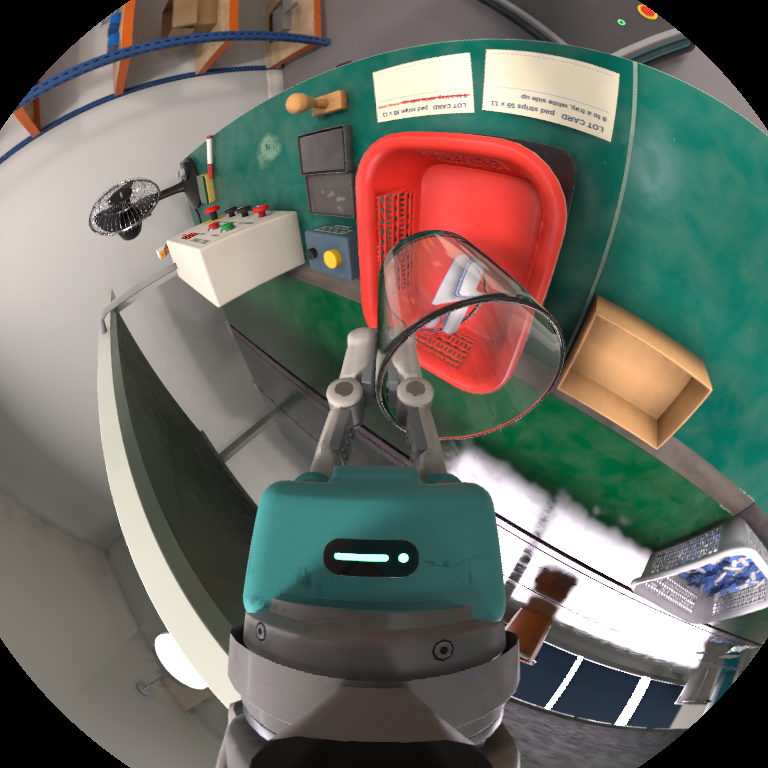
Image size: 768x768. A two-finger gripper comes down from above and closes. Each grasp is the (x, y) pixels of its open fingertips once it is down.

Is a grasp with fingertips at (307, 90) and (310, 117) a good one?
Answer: Yes

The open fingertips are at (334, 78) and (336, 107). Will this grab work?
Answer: No

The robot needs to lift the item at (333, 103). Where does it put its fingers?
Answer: [[306, 88], [308, 120]]

